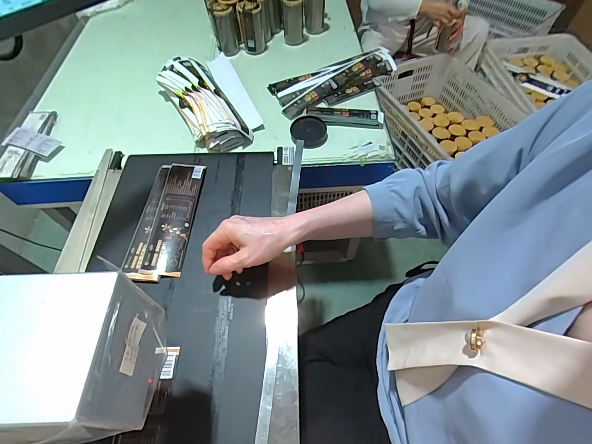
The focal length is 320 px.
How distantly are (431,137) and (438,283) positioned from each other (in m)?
1.036

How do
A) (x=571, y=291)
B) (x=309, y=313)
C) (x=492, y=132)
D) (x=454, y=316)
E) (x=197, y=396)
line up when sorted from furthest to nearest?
1. (x=492, y=132)
2. (x=309, y=313)
3. (x=197, y=396)
4. (x=454, y=316)
5. (x=571, y=291)

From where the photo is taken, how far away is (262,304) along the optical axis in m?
0.489

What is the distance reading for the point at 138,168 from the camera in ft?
2.083

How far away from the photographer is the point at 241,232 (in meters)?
0.431

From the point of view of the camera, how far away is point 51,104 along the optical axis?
2.822 ft

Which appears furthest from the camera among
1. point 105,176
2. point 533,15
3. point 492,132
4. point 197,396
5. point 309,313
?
point 533,15

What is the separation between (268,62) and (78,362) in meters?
1.017

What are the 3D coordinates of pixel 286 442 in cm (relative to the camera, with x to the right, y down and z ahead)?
(-1.2, 26.9, 38.9)

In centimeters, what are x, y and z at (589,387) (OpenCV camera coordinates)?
(17.6, 9.9, 19.1)

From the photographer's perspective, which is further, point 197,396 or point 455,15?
point 455,15

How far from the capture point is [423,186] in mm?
448

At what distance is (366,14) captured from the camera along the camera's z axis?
1.417 metres

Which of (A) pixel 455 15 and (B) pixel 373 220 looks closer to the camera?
(B) pixel 373 220

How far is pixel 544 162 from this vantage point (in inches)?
9.96

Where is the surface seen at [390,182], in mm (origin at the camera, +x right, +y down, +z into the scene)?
(140, -58, 470)

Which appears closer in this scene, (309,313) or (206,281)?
(206,281)

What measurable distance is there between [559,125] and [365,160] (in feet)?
1.626

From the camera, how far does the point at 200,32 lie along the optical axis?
115.6cm

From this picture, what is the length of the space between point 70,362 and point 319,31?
3.721 feet

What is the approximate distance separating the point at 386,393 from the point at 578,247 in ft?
1.164

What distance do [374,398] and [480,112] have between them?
51.01 inches

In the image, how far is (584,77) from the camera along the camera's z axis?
1366mm
